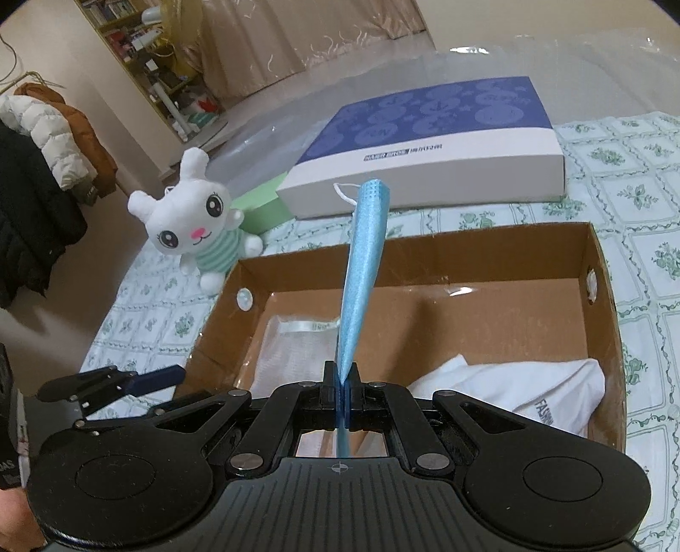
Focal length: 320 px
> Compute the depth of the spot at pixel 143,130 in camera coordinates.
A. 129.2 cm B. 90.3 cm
A
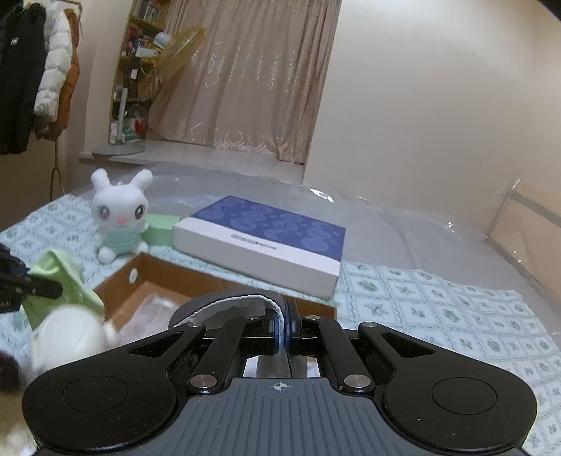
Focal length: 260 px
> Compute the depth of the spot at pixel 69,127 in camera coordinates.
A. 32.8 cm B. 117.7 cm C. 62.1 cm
B
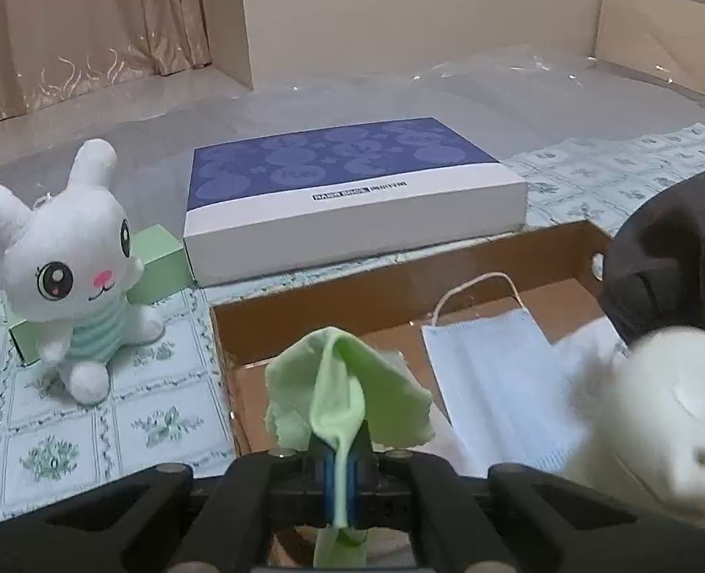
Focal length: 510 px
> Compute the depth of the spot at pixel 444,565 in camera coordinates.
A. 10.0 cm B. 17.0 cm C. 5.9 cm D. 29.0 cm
C
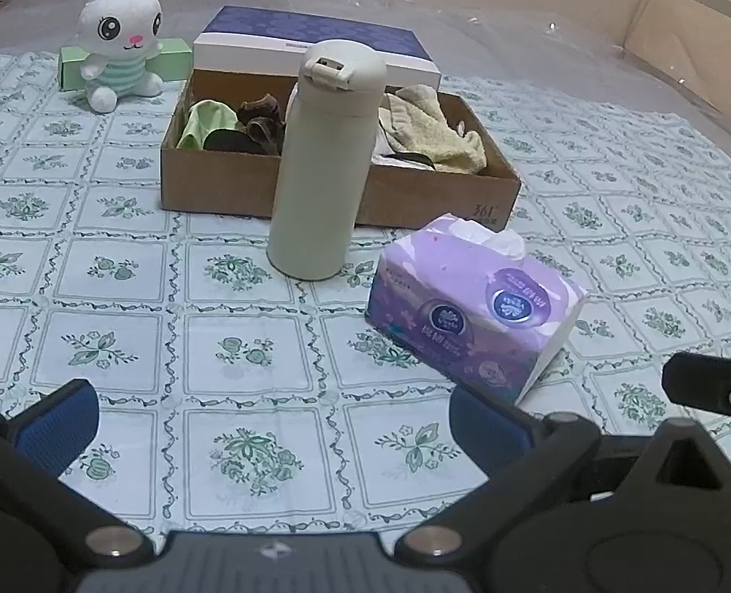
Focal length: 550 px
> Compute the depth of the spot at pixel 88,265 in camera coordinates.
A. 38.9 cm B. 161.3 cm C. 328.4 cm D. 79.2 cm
A
